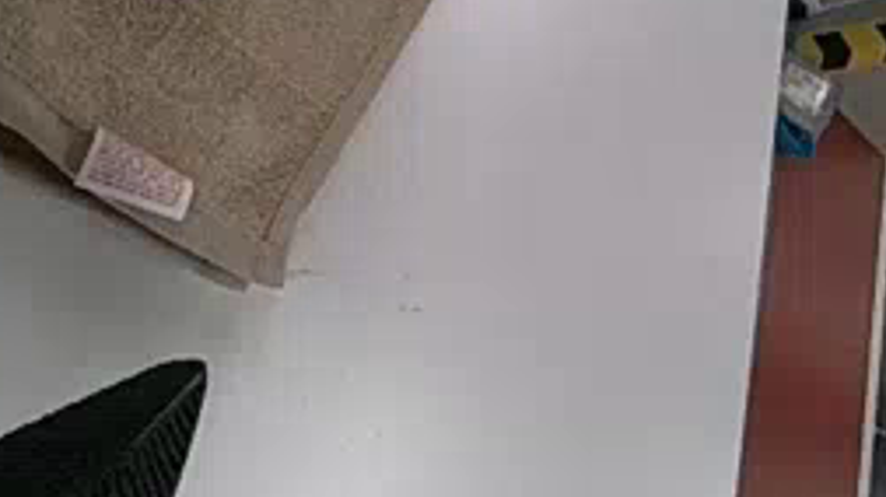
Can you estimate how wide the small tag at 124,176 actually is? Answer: Looks like 15 mm.
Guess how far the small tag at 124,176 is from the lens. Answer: That's 197 mm.
